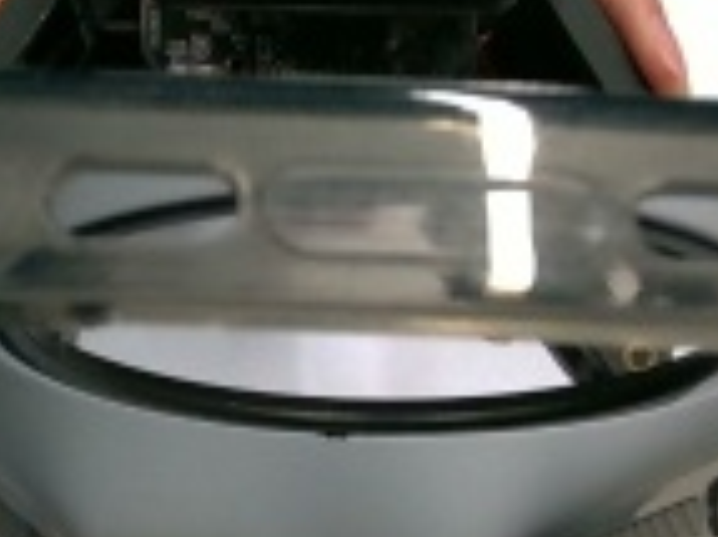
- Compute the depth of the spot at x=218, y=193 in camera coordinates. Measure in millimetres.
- ~43 millimetres
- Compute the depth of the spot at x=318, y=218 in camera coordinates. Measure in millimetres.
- ~43 millimetres
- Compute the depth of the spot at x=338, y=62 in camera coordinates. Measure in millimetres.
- ~160 millimetres
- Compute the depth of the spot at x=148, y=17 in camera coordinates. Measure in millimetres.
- ~158 millimetres
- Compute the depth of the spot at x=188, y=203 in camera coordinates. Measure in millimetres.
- ~43 millimetres
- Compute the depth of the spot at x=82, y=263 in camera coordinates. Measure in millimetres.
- ~42 millimetres
